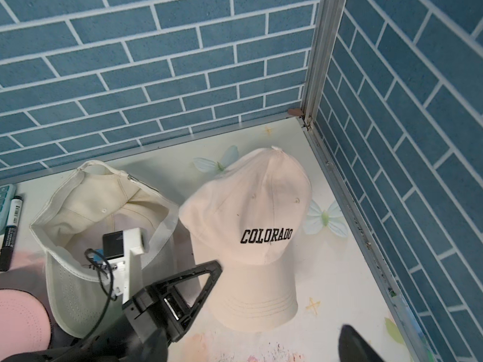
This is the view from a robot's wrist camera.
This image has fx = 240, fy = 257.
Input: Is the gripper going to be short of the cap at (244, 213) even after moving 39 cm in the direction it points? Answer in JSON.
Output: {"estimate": false}
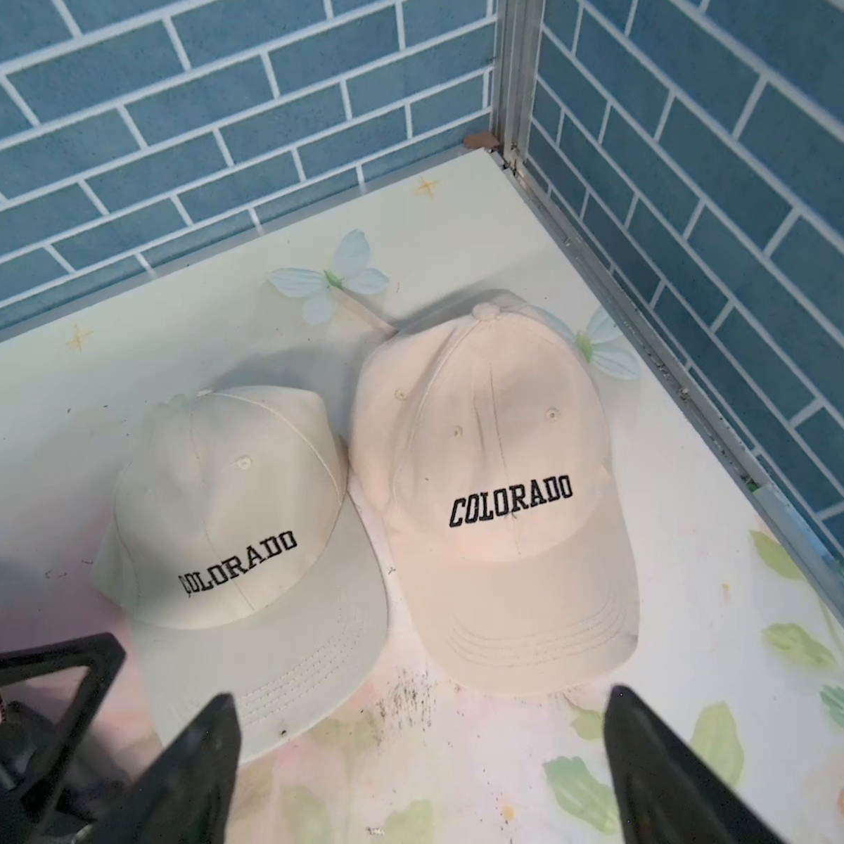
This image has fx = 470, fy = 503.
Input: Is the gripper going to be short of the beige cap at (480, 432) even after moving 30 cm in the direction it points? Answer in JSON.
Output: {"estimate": false}
